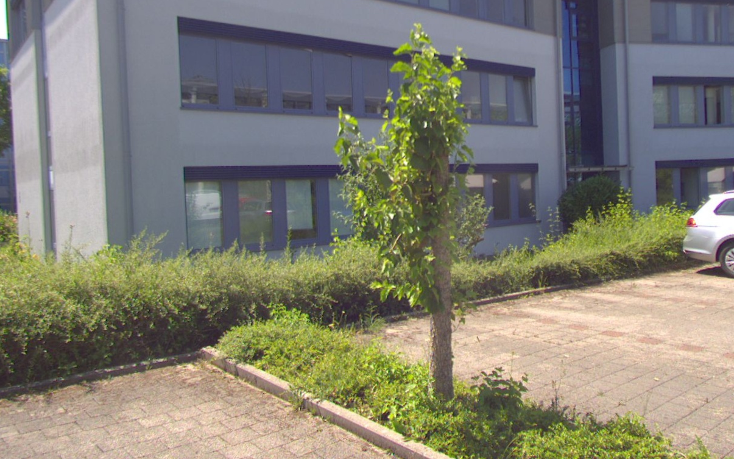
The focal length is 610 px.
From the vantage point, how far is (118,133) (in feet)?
41.4

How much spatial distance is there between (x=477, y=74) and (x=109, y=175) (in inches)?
495

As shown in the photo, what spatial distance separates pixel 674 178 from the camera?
23.3 meters

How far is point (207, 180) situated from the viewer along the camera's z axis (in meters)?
13.8

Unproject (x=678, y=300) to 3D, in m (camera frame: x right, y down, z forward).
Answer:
(4.17, 0.91, 7.98)

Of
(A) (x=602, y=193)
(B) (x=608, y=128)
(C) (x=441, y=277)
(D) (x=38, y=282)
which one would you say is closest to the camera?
(D) (x=38, y=282)

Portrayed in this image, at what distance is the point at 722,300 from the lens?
7.91 meters

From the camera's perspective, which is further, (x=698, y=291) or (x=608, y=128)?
(x=608, y=128)

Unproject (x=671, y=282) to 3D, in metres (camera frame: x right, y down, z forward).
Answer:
(4.85, 0.81, 9.47)

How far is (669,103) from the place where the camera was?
23.1 m

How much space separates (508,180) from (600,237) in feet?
31.3

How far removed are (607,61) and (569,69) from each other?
154cm

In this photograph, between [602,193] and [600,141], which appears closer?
[602,193]

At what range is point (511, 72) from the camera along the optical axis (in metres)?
19.7

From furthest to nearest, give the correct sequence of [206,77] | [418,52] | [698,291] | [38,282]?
1. [206,77]
2. [698,291]
3. [38,282]
4. [418,52]

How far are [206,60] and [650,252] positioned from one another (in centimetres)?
1024

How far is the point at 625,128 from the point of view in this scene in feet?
73.8

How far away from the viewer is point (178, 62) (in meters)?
13.3

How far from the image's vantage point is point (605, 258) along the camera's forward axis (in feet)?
32.4

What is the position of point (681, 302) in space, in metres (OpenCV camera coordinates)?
(4.10, 0.91, 7.78)

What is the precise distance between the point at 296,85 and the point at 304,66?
1.83 feet

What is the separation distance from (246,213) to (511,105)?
10106 millimetres

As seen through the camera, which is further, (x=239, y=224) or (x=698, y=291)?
(x=239, y=224)
